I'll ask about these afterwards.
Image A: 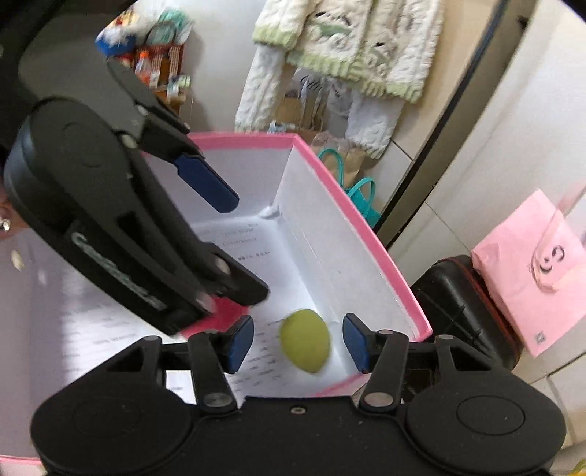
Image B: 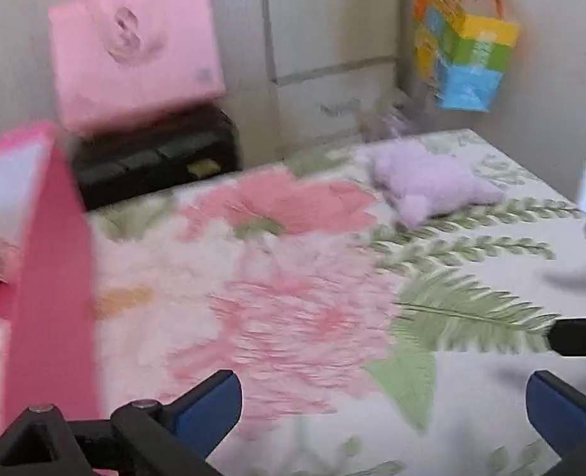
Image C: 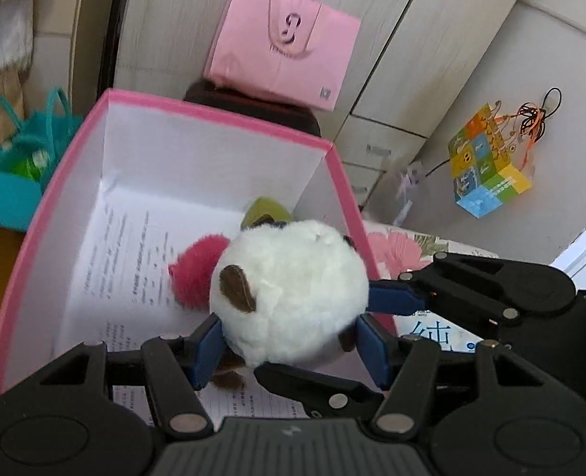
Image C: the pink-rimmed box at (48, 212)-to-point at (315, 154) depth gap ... 6 in.
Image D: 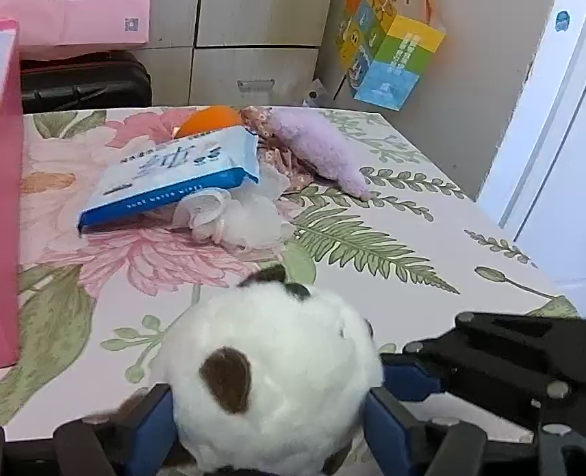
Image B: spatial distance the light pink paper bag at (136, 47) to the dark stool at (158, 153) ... 8 in.
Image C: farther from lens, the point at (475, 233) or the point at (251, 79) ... The point at (475, 233).
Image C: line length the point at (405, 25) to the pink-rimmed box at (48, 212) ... 39 in.
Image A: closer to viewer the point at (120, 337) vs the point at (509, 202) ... The point at (120, 337).
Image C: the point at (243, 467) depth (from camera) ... 2 in.
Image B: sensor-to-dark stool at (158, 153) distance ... 33 in.
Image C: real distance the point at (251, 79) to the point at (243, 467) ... 31 in.
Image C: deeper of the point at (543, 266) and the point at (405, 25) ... The point at (405, 25).
